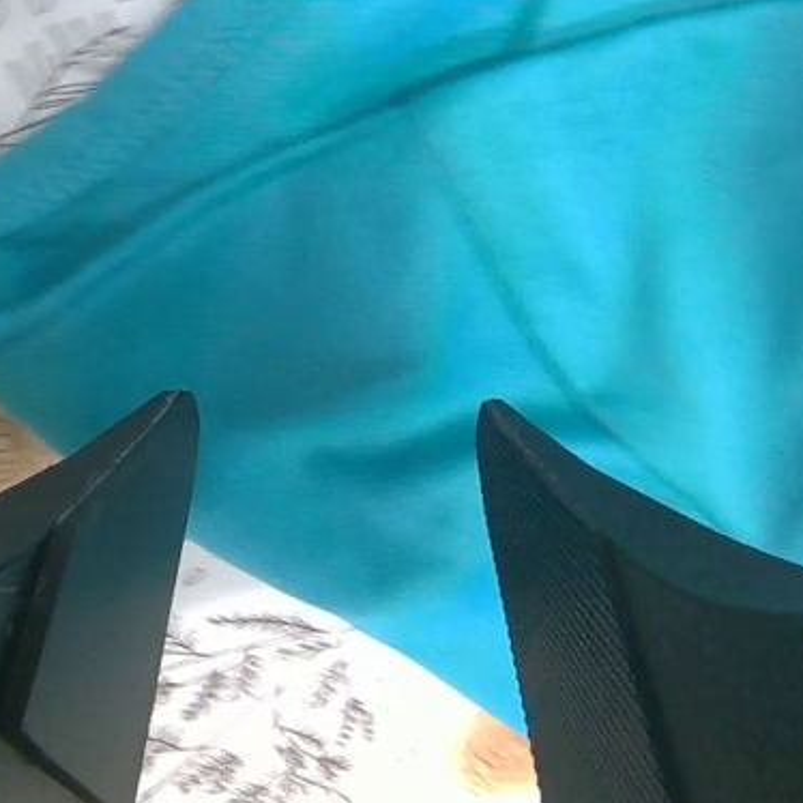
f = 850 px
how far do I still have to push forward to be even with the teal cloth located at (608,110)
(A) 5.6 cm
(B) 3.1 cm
A
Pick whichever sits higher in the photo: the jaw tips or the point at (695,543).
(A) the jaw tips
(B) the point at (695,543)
A
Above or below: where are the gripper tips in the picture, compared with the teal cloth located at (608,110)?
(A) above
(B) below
B
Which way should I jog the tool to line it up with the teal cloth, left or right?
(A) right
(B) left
A
